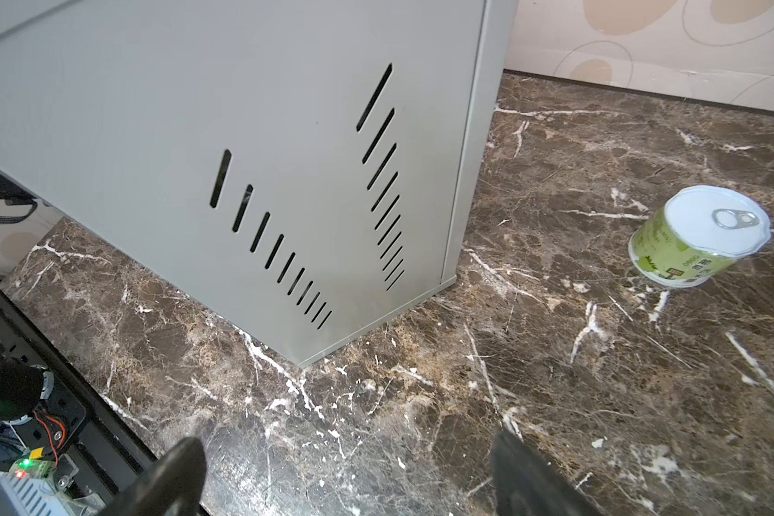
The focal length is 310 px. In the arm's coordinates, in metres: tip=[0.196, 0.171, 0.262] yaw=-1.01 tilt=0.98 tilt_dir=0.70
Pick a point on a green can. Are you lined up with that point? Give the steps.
Green can: at (709, 227)
Spot straight below the gripper: (396, 452)
Error right in the image ≈ 0.308 m
Error up in the image ≈ 0.168 m
Image right, in the arm's axes = (cos(yaw), sin(yaw)) = (cos(-1.01), sin(-1.01)) = (0.532, -0.847)
Image up, in the arm's axes = (-sin(yaw), cos(yaw)) = (0.847, 0.532)
Move = error right * image right + error up * image up = 0.308 * (0.532, -0.847) + 0.168 * (0.847, 0.532) = (0.306, -0.171) m
Goal = tip + move = (0.196, 0.171) + (0.306, -0.171) = (0.502, 0.000) m
Distance to move = sqrt(0.306^2 + (-0.171)^2) = 0.351 m
Lined up (within 0.02 m)? 0.351 >= 0.02, so no
